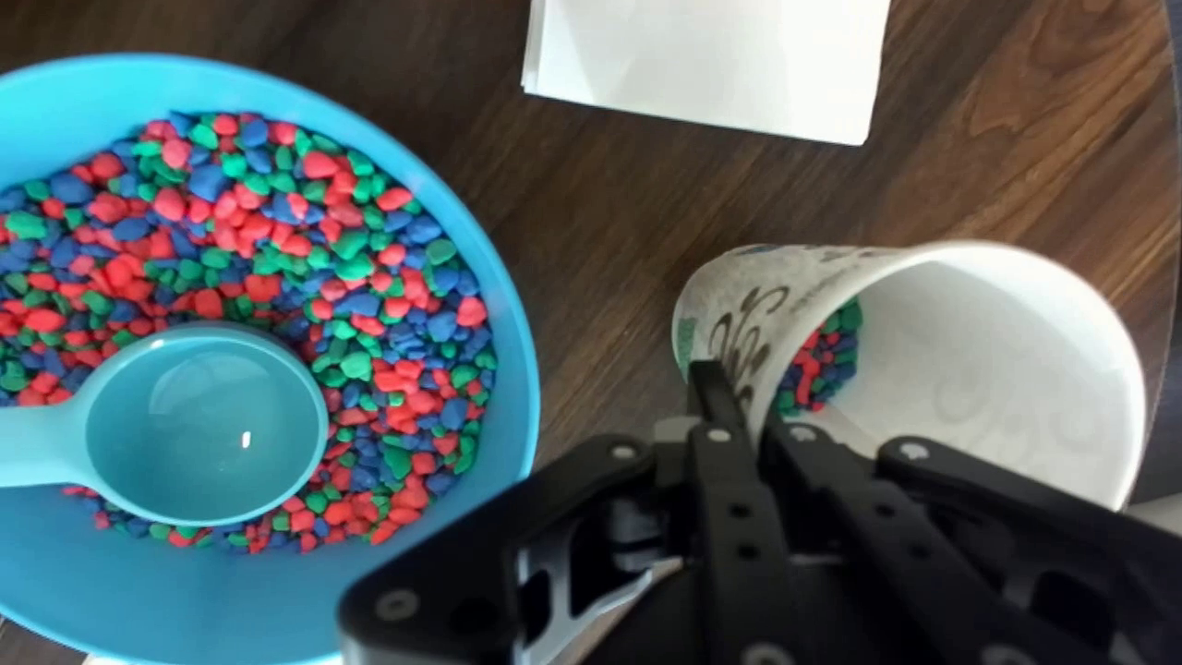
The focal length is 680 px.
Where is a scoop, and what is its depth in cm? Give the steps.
Location: (203, 424)
Edge pixels: (164, 331), (164, 522)
Size in pixels = 522 − 331 = 191 px
Real size ≈ 5.5 cm
Depth = focal length × real size / size in pixels = 680 × 5.5 / 191 = 19.6 cm
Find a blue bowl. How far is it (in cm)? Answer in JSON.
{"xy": [203, 596], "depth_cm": 21.3}
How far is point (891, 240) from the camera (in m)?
0.262
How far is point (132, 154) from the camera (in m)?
0.188
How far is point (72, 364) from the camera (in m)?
0.202
